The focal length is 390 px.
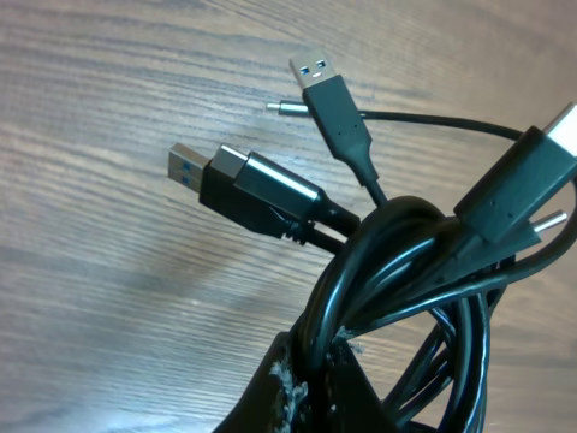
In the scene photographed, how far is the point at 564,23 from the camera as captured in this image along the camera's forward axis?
1.136 ft

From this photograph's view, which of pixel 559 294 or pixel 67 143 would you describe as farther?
pixel 559 294

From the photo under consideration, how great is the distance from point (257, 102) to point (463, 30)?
191 millimetres

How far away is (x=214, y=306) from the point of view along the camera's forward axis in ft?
0.911

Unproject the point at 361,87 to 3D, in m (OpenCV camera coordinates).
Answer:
(0.057, -0.101, 0.301)

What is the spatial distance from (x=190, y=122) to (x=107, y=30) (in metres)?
0.076

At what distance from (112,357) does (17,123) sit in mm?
158

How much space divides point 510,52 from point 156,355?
37.9 centimetres

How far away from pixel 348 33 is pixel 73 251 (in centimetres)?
24.8

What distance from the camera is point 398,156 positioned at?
309 mm

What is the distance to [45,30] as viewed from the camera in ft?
0.831

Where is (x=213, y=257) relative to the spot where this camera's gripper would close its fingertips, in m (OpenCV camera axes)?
(-0.058, -0.005, 0.182)

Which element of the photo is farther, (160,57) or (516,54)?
(516,54)

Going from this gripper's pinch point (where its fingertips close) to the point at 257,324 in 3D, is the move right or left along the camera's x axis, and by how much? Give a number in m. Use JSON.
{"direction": "left", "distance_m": 0.028}

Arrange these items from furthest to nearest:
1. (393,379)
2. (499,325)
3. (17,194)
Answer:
(499,325)
(393,379)
(17,194)

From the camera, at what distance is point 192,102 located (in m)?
0.273

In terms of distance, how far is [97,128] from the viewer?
26.0 centimetres

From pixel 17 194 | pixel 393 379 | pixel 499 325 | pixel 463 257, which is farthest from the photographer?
pixel 499 325

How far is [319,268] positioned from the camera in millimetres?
295

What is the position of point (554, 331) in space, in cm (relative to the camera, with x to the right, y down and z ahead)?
(25.1, 10.8, 34.7)

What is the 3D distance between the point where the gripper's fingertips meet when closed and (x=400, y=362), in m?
0.248

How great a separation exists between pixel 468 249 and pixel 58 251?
9.80 inches

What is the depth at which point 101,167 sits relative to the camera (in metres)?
0.261

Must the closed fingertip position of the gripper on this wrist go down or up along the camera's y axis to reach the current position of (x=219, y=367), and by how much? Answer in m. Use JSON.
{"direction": "down", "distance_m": 0.072}

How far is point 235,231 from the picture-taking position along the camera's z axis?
280 millimetres

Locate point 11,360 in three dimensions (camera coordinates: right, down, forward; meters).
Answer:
(-0.169, 0.088, 0.251)
